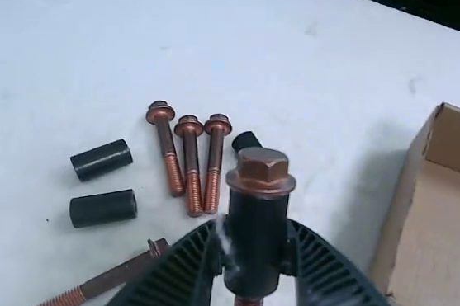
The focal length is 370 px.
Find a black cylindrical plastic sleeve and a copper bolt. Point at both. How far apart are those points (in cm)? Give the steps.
Black cylindrical plastic sleeve: pixel (114, 206), depth ≈ 22.0 cm
Copper bolt: pixel (64, 302), depth ≈ 19.3 cm
Offset in the image plane ≈ 4.9 cm
Depth offset = 22.0 - 19.3 = 2.7 cm
Distance = √(offset in the image plane² + depth offset²) = √(4.9² + 2.7²) = 5.6 cm
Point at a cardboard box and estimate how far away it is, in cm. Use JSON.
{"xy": [450, 265], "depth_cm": 24.2}
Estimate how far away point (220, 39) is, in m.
0.352
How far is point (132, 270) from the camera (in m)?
0.213
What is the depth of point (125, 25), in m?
0.343
